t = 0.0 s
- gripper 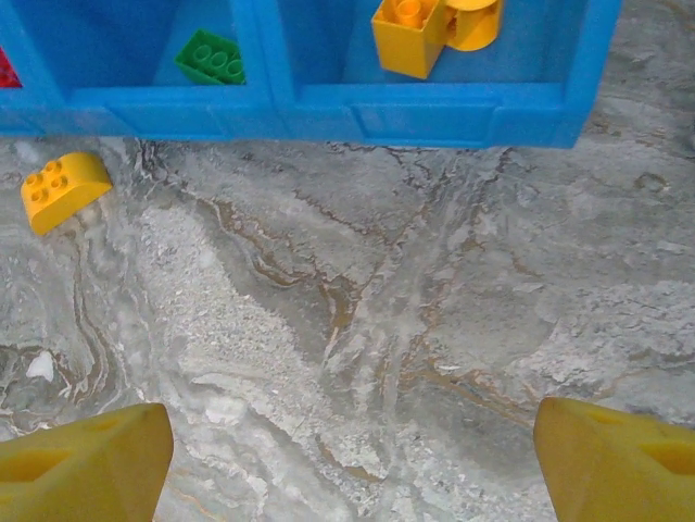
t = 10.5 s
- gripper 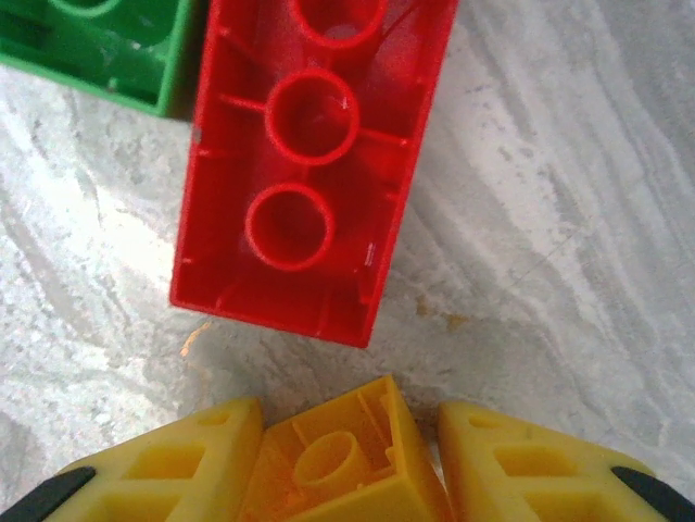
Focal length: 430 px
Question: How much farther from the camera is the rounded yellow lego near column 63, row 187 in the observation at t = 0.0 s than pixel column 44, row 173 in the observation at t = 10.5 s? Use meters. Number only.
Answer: 0.203

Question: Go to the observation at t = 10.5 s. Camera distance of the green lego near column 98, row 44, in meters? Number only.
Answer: 0.075

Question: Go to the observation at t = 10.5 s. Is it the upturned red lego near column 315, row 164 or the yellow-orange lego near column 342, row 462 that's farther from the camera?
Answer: yellow-orange lego

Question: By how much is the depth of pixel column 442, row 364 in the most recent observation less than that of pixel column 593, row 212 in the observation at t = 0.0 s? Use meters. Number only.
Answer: 0.132

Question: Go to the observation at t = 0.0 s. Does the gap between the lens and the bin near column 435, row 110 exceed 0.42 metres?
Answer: No

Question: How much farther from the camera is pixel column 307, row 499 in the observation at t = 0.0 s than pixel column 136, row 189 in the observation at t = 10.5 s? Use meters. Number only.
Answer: 0.128

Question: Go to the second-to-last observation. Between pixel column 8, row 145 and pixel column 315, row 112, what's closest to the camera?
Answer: pixel column 315, row 112

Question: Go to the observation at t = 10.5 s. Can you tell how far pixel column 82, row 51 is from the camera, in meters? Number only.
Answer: 0.075

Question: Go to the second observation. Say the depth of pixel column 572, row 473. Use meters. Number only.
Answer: 0.063

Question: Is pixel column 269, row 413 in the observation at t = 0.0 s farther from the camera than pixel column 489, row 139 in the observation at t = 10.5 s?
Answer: Yes

